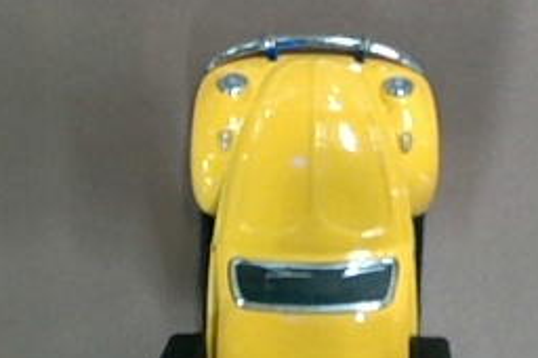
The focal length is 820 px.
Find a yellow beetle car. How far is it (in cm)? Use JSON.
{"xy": [312, 146], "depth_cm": 14.6}
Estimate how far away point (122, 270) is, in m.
0.172
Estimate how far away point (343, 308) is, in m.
0.144
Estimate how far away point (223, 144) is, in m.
0.152
